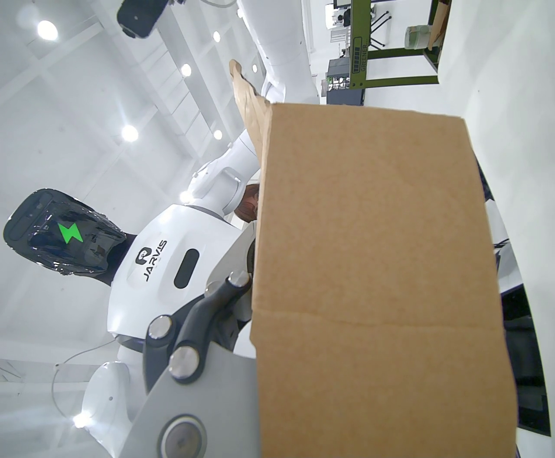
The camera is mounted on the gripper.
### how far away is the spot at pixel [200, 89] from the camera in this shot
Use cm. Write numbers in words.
four hundred fifty-eight centimetres

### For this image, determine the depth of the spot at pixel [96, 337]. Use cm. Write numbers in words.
three hundred fifty-five centimetres

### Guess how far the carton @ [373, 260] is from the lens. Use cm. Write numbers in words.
six centimetres

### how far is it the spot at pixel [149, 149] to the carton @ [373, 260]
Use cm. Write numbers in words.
four hundred ninety-seven centimetres

